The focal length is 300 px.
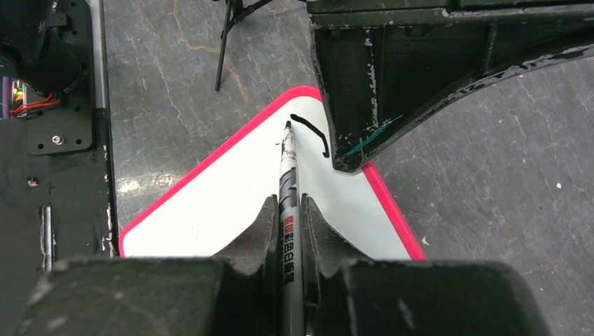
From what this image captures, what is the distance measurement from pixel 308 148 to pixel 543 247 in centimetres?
38.2

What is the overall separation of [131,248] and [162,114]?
16.2 cm

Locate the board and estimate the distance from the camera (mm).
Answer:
(232, 211), 215 mm

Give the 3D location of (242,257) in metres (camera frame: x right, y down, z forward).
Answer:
(-0.013, 0.022, 0.076)

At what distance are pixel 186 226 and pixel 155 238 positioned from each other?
0.048 meters

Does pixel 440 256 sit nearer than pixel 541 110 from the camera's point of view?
Yes

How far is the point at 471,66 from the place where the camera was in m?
0.102

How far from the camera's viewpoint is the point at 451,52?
4.02 inches

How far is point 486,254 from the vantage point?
1.214 ft

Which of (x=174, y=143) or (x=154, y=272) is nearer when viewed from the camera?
(x=154, y=272)

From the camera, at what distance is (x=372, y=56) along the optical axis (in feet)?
0.374

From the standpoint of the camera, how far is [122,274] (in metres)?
0.034

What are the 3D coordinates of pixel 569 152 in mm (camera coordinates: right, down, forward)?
(371, -23, 407)

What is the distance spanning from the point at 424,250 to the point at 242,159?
0.273m

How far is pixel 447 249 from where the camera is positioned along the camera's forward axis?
0.367 m

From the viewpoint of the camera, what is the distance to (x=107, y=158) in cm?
35.2

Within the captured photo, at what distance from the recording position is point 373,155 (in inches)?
5.76

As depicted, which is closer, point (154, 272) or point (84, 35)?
point (154, 272)

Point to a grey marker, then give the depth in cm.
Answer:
[288,190], 14.3 cm
